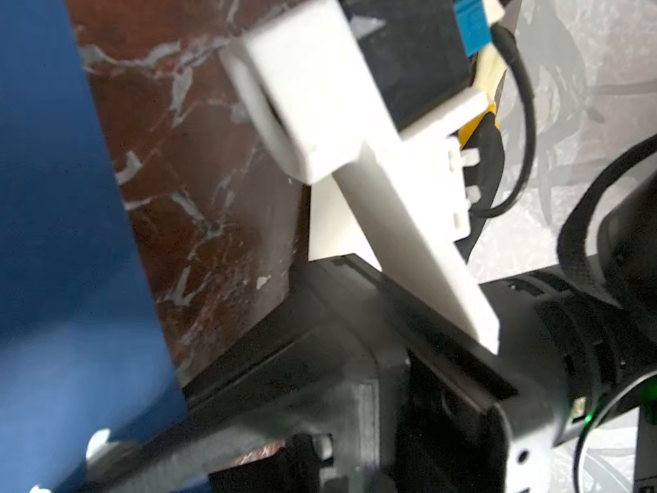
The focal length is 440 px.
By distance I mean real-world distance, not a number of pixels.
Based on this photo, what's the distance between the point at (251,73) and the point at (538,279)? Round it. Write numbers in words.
twelve centimetres

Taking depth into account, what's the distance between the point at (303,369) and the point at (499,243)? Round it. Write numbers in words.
sixty-one centimetres

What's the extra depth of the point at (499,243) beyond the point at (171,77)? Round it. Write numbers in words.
fifty-four centimetres

